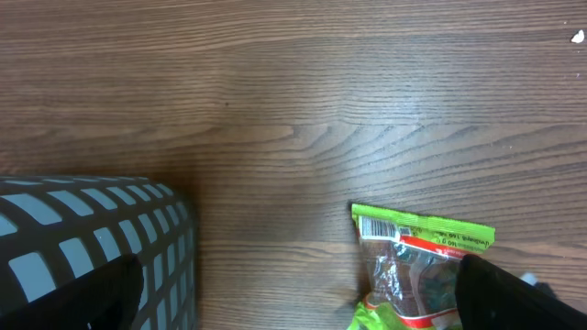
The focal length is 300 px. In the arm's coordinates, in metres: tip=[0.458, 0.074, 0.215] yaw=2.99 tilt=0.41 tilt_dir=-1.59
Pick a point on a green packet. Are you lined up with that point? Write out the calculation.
Green packet: pixel (416, 246)
Going straight down, the gripper lands at: (306, 187)
Error right in the image: about 0.113 m
Error up in the image: about -0.057 m
Image right, in the arm's axes = (cos(yaw), sin(yaw)) = (cos(2.99), sin(2.99)) = (-0.989, 0.151)
Image up, in the arm's axes = (-sin(yaw), cos(yaw)) = (-0.151, -0.989)
Move = error right * image right + error up * image up = 0.113 * (-0.989, 0.151) + (-0.057) * (-0.151, -0.989) = (-0.103, 0.073) m
Goal = tip + move = (0.458, 0.074) + (-0.103, 0.073) = (0.355, 0.147) m
Length of the move = sqrt((-0.103)^2 + 0.073^2) = 0.126 m
Lined up (within 0.02 m)? 0.126 >= 0.02, so no
